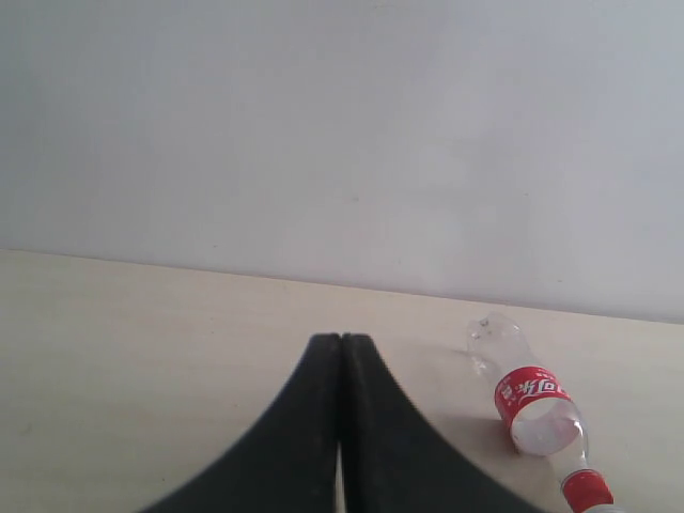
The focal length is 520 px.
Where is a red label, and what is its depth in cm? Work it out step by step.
Position in the image: (528, 385)
Edges: (495, 405), (556, 378)
Size in the image = sqrt((556 - 495)**2 + (405 - 378)**2) = 67 px
True size ~ 5.9 cm
Distance from the camera = focal length * true size / size in the image = 520 * 5.9 / 67 = 45.8 cm
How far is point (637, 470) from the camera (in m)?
0.471
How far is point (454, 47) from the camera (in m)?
0.610
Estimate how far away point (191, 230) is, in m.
0.670
